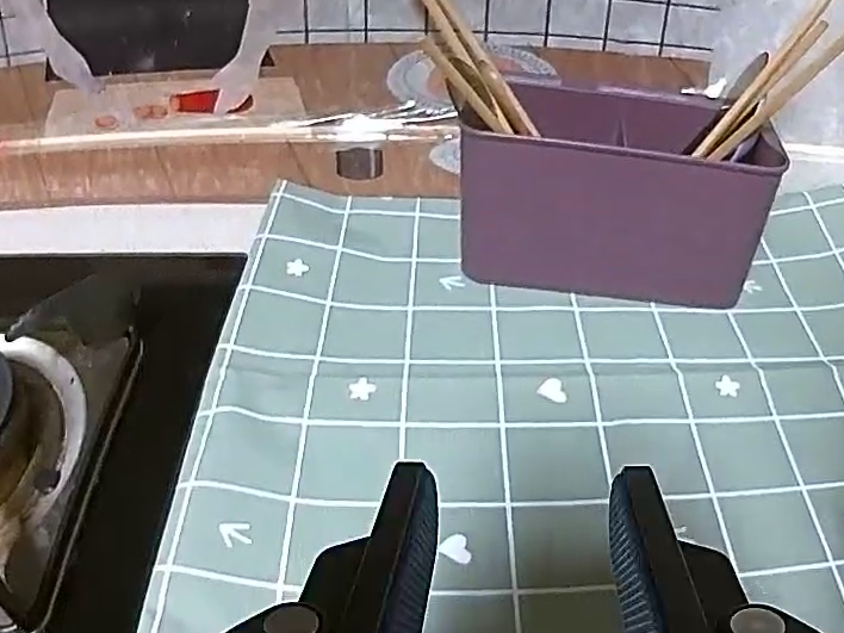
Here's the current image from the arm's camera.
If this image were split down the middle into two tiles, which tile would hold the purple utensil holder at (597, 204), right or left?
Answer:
right
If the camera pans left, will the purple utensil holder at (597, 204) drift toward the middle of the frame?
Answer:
no
